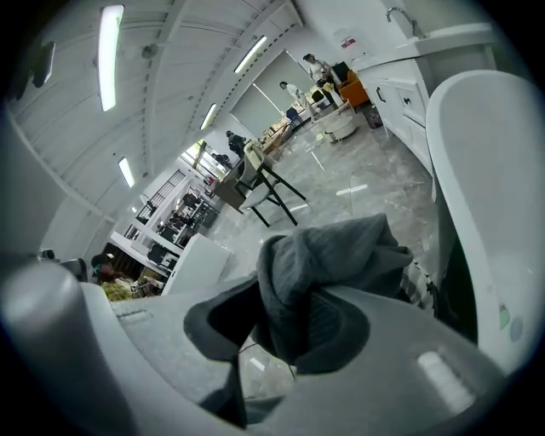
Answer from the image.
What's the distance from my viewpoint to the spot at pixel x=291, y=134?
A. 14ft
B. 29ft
A
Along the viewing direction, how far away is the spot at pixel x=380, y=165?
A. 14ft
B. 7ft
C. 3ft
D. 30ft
C
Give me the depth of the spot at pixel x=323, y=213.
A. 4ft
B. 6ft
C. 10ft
A
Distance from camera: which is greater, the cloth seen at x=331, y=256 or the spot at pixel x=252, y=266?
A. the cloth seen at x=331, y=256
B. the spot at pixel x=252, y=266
B
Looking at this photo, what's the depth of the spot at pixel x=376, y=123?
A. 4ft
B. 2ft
A
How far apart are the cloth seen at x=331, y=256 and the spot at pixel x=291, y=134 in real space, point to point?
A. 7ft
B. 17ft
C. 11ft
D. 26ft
B
